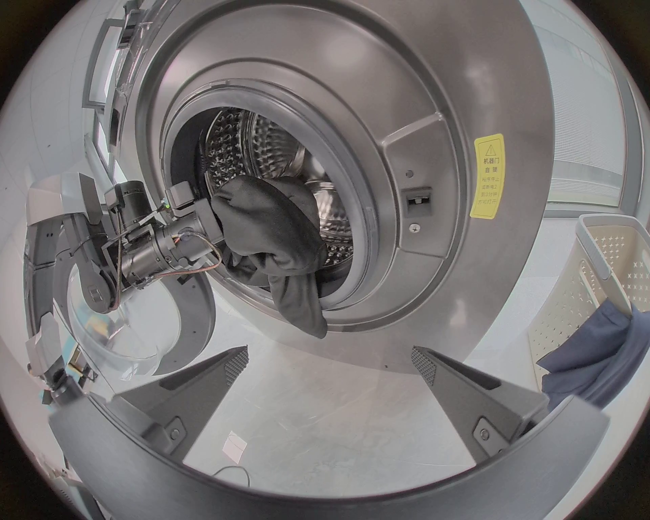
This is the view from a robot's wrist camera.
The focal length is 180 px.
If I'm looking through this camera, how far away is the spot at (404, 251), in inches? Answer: 5.7 in
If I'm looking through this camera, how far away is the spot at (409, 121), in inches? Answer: 3.1 in
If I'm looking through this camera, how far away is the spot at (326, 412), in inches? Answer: 15.0 in
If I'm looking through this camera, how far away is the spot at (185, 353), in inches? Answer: 13.4 in
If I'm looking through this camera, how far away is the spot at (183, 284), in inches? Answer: 11.6 in
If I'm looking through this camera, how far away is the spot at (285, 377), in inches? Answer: 19.5 in
